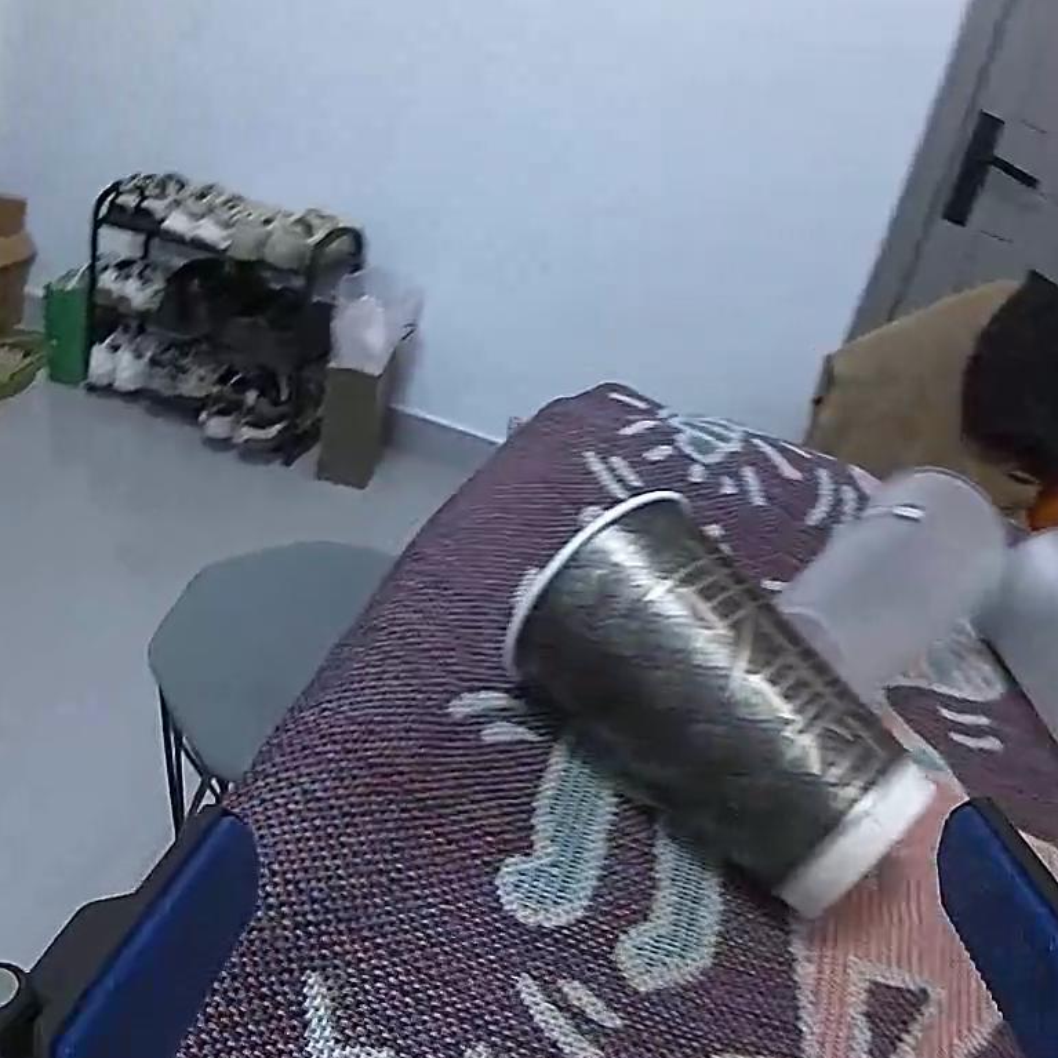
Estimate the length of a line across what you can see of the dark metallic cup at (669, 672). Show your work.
Physical size ≈ 13.9 cm
Endpoints: (558, 552), (860, 879)
Size in pixels = √((860 - 558)² + (879 - 552)²) = 445 px
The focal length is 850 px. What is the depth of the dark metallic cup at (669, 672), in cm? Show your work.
Distance = focal length × physical size / size in pixels = 850 × 13.9 / 445 = 26.6 cm
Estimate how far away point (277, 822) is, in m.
0.22
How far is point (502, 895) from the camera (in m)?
0.24
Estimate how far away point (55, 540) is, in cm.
139.7
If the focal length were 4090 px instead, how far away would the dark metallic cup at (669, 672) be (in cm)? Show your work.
Distance = focal length × physical size / size in pixels = 4090 × 13.9 / 445 = 127.8 cm
